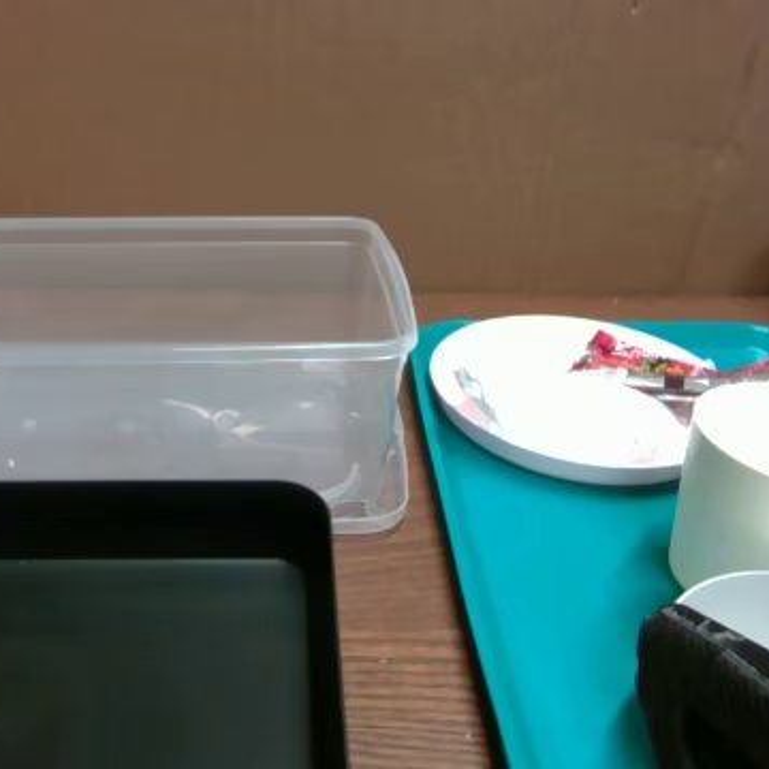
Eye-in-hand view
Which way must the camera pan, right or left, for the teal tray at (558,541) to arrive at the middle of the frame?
right
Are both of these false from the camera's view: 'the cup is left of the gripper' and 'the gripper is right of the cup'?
yes
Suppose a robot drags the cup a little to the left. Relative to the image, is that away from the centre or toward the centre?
toward the centre
